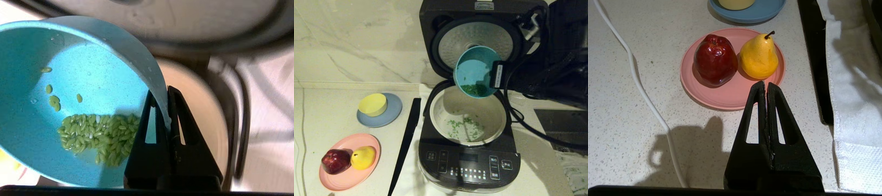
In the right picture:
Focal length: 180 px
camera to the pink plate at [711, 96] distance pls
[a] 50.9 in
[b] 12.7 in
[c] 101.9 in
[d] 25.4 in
b
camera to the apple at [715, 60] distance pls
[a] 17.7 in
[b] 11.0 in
b
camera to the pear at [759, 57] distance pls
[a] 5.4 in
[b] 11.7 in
b
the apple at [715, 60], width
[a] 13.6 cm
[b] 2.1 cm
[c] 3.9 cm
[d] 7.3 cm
d
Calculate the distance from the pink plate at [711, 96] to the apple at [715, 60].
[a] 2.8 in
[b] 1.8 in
a
